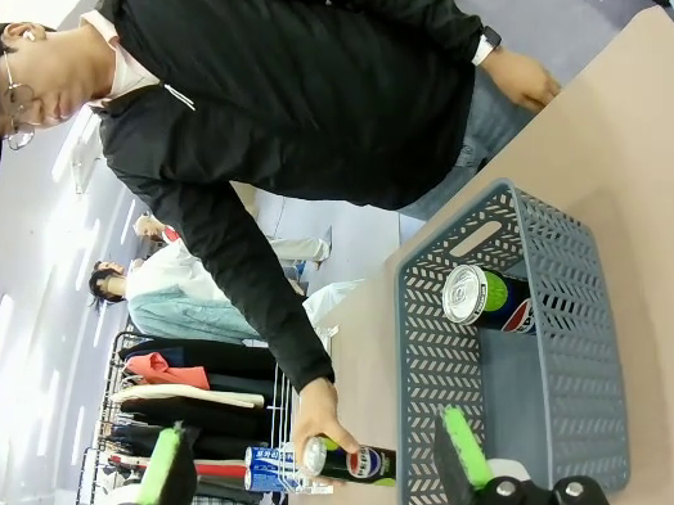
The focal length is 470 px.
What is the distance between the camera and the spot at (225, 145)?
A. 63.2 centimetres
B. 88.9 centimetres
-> A.
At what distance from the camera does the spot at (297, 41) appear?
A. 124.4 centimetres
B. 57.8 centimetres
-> B.
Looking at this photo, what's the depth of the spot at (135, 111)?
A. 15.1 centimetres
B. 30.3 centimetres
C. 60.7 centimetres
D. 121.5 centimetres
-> C.
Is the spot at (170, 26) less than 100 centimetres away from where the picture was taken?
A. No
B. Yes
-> B.
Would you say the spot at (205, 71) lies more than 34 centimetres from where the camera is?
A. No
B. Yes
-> B.
